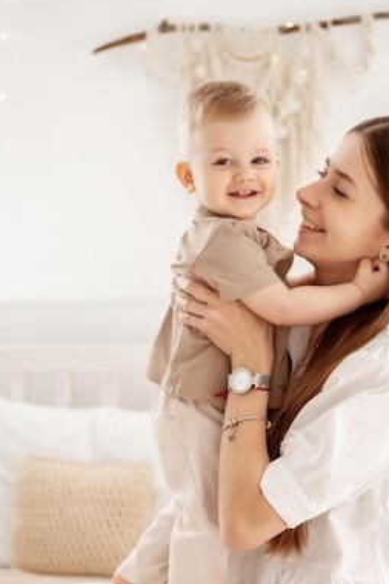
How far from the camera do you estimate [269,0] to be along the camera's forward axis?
9.91 ft

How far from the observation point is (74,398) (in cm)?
314

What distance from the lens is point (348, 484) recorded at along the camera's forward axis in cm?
147

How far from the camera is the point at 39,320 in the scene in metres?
3.19

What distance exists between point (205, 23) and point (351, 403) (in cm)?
177

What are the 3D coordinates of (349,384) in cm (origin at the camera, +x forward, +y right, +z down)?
(152, 22, 13)

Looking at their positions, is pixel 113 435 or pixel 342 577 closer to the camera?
pixel 342 577

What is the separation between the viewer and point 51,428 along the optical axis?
9.24 ft

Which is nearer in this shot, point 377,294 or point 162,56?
point 377,294

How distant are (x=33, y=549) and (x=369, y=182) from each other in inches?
54.2

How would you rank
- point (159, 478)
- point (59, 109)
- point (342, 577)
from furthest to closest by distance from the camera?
point (59, 109) > point (159, 478) > point (342, 577)

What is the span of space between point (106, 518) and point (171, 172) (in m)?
1.05

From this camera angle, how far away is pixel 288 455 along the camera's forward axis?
149cm

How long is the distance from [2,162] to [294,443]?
6.47ft

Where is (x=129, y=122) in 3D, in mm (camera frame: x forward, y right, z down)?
(3123, -185, -487)

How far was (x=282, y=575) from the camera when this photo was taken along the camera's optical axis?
1.58 m

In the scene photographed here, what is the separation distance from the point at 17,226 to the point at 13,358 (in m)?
0.43

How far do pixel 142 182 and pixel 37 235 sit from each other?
36 cm

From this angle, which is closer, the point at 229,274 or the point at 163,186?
the point at 229,274

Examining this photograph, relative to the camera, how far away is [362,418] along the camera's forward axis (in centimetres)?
148

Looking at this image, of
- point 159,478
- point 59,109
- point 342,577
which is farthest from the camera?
point 59,109

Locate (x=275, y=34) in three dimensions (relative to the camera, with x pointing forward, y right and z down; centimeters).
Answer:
(296, 22, -70)

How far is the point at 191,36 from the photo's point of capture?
3.01m
